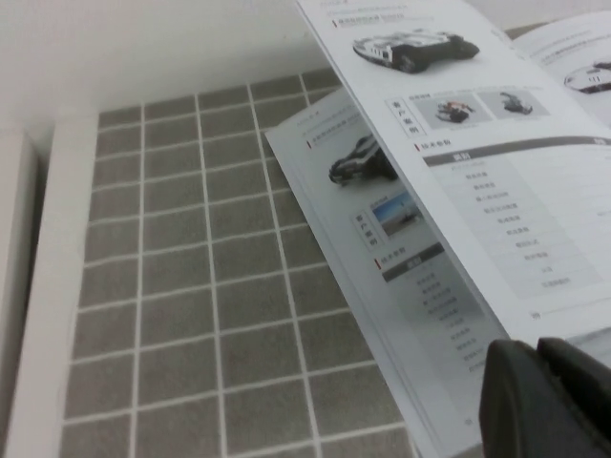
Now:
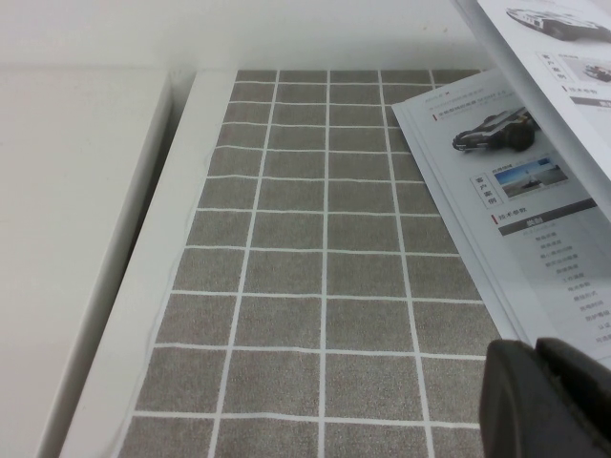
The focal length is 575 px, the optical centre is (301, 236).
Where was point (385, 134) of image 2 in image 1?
[263, 168]
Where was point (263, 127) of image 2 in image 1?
[135, 187]
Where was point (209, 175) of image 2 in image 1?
[86, 263]
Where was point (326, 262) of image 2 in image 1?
[220, 349]
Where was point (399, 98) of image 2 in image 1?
[273, 120]
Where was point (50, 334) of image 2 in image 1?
out of view
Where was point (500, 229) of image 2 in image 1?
[384, 275]
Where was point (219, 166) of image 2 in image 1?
[95, 249]
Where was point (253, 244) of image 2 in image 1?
[142, 343]
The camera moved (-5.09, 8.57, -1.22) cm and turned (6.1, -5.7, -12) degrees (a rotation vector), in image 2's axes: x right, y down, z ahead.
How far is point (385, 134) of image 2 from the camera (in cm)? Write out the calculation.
Match in image 1: (263, 168)
Lens distortion: small
With the camera's turn undone = (263, 168) rotated by (-6.1, 5.7, 12) degrees = (328, 229)
Disparity in y = 229 − 134 = 95 px
Pixels from centre = 229 − 236 = -7 px
Depth = (focal length × move down − pixels from centre × move ahead) ÷ disparity = (575 × 8.57 − (-7) × (-1.22)) ÷ 95 = (4927.75 − 8.54) ÷ 95 = 4919.21 ÷ 95 = 51.8 cm
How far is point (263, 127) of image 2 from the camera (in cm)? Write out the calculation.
Match in image 1: (135, 187)
Lens distortion: small
With the camera's turn undone = (135, 187) rotated by (-6.1, 5.7, 12) degrees = (203, 222)
Disparity in y = 222 − 127 = 95 px
Pixels from centre = 222 − 236 = -14 px
Depth = (focal length × move down − pixels from centre × move ahead) ÷ disparity = (575 × 8.57 − (-14) × (-1.22)) ÷ 95 = (4927.75 − 17.08) ÷ 95 = 4910.67 ÷ 95 = 51.7 cm
